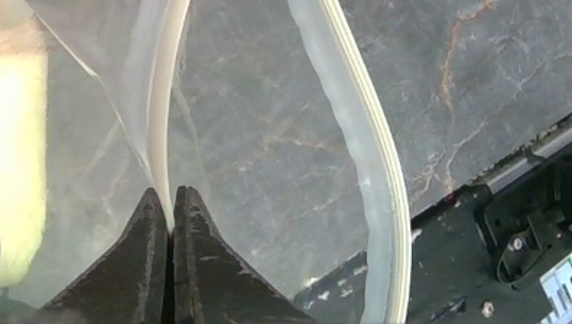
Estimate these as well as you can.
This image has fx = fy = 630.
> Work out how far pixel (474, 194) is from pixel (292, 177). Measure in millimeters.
Approx. 161 millimeters
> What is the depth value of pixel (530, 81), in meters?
Approx. 0.560 meters
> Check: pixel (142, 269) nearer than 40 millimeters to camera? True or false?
False
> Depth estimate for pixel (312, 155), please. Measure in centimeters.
Approx. 43.6 centimeters
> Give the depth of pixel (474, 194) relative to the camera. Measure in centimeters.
Approx. 50.7 centimeters
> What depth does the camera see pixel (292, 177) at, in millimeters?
Approx. 425 millimeters
